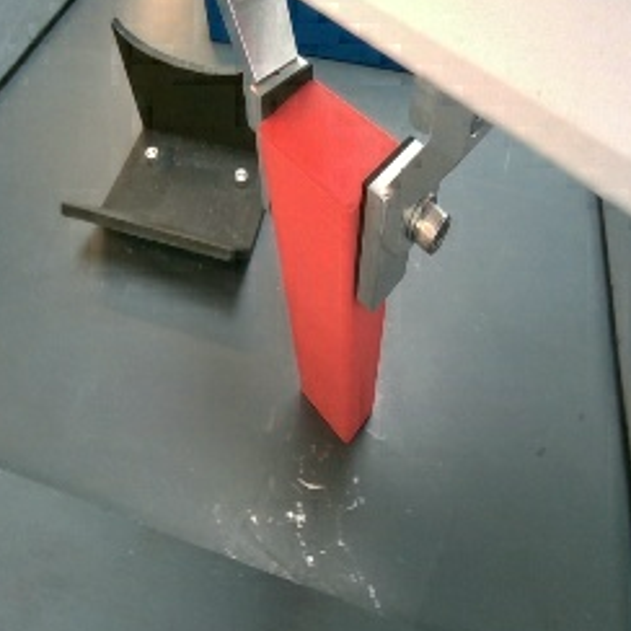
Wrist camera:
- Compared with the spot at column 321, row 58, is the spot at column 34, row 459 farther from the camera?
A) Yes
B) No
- B) No
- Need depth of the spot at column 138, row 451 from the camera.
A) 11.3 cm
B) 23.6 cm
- B) 23.6 cm
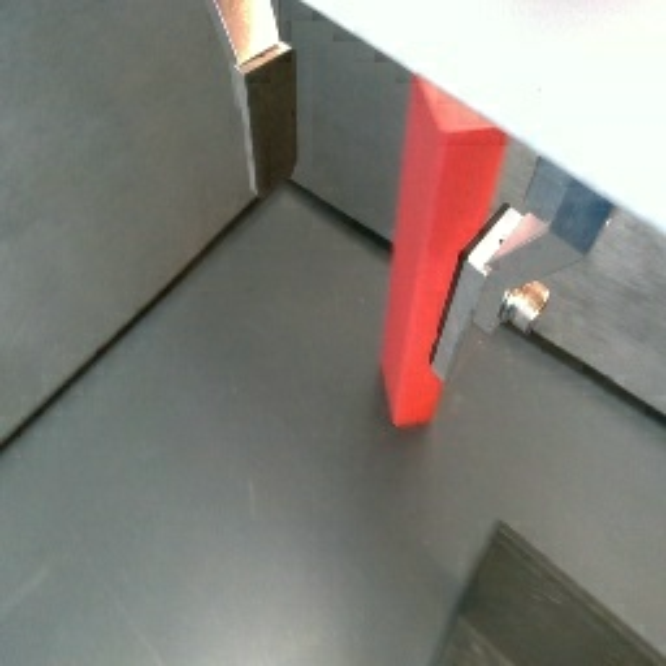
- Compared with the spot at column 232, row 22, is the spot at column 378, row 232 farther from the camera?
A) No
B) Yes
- B) Yes
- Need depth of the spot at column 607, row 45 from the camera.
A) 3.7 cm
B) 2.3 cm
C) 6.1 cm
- C) 6.1 cm
